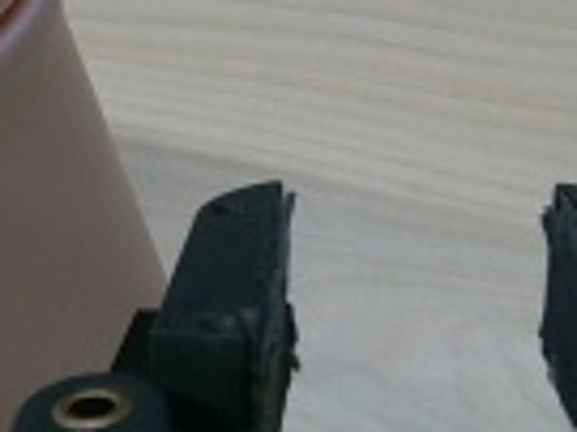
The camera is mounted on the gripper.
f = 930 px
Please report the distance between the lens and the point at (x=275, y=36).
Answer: About 315 millimetres from the camera.
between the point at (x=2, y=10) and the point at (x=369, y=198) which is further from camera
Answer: The more distant is the point at (x=369, y=198).
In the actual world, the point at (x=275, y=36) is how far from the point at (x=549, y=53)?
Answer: About 91 millimetres.
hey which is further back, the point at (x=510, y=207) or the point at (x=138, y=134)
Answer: The point at (x=138, y=134), I'd say.
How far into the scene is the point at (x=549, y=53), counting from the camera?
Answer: Approximately 290 millimetres.
